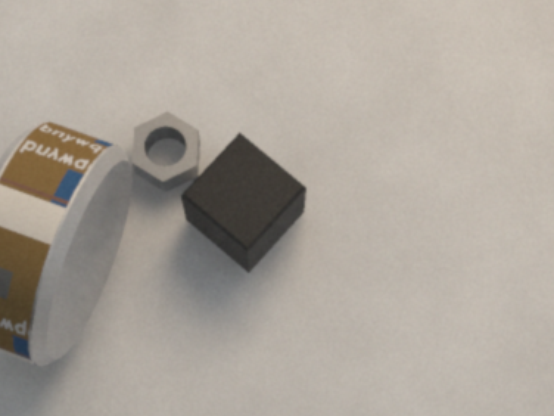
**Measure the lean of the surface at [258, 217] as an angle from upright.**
90°

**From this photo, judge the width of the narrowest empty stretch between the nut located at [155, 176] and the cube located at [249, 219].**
9 millimetres

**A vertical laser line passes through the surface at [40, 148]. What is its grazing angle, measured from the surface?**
56°

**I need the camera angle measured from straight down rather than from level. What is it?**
17°

